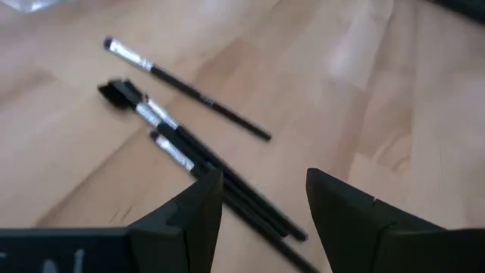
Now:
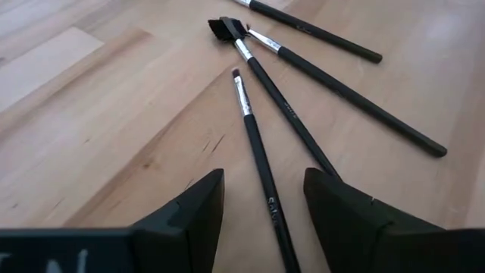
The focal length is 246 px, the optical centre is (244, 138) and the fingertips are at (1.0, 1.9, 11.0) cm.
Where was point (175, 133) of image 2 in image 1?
[82, 199]
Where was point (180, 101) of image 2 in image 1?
[83, 166]
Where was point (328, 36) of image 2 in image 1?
[226, 111]
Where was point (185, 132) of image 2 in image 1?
[91, 200]
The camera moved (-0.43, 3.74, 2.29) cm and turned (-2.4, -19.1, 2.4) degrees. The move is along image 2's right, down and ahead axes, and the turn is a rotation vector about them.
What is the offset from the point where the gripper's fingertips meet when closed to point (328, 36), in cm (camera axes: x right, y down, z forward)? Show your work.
Same point in image 1: (226, 111)
Lens distortion: small
With the camera's turn undone = (226, 111) rotated by (2.4, 19.1, -2.4) degrees = (308, 98)
Parallax in y = 98 - 36 = 62 px
Pixels from centre = 98 - 138 = -40 px
Depth = (focal length × move down - pixels from centre × move ahead) / parallax = (246 × 3.74 - (-40) × 2.29) / 62 = (920.04 - (-91.6)) / 62 = 1011.64 / 62 = 16.3 cm
Right of the camera = (x - centre x) × depth / focal length = (328 - 244) × 16.3 / 246 = 5.6 cm
Down from the camera = (y - centre y) × depth / focal length = (36 - 138) × 16.3 / 246 = -6.8 cm
Offset = (right, down, depth) - fingertips = (5.6, -6.8, 16.3) - (1.0, 1.9, 11.0) = (4.6, -8.7, 5.3) cm
Between the fingers? no
